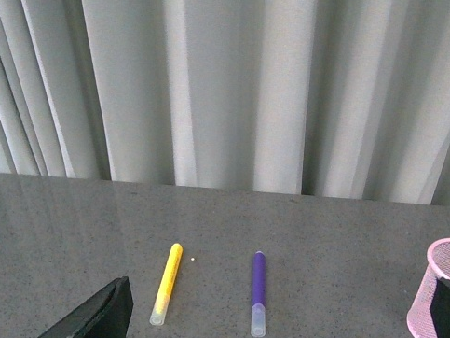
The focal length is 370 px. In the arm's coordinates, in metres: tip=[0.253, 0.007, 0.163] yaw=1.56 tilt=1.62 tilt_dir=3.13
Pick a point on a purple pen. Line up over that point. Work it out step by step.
Purple pen: pixel (257, 314)
Spot straight below the gripper: below the picture
Offset right in the picture ≈ 0.013 m
Offset up in the picture ≈ 0.239 m
Picture right, in the arm's axes = (cos(yaw), sin(yaw)) = (cos(1.56), sin(1.56)) = (0.011, 1.000)
Picture up, in the arm's axes = (-sin(yaw), cos(yaw)) = (-1.000, 0.011)
Move = offset right × picture right + offset up × picture up = 0.013 × (0.011, 1.000) + 0.239 × (-1.000, 0.011) = (-0.239, 0.016) m
Target = tip + move = (0.253, 0.007) + (-0.239, 0.016) = (0.014, 0.023) m
Distance to move = √((-0.239)² + 0.016²) = 0.240 m
Lined up to begin with (within 0.02 m)? 0.240 ≥ 0.02, so no
